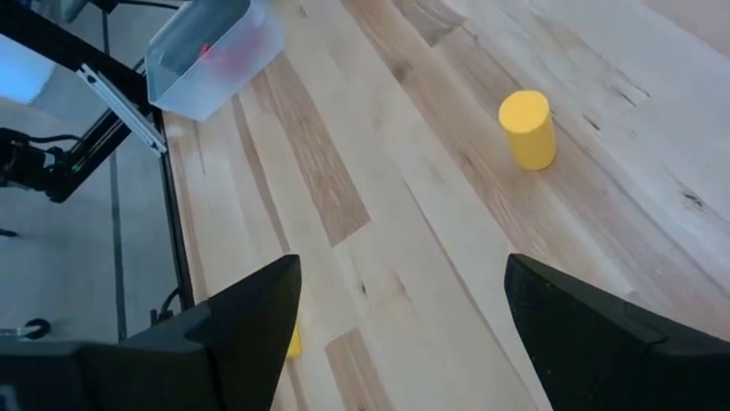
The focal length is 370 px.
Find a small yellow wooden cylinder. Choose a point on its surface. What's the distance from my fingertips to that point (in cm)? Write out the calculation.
Where the fingertips would meet: at (405, 270), depth ≈ 10.9 cm
Small yellow wooden cylinder: at (526, 119), depth ≈ 22.6 cm
Forward = object depth − fingertip depth = 22.6 − 10.9 = 11.7 cm
Right of the fingertips ≈ 8.6 cm
Down from the fingertips ≈ -7.2 cm
Straight-line distance = √(forward² + right² + down²) = √(11.7² + 8.6² + (-7.2)²) = 16.2 cm
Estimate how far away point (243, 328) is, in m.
0.070
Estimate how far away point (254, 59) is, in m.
0.468
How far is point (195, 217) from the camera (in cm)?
46.2
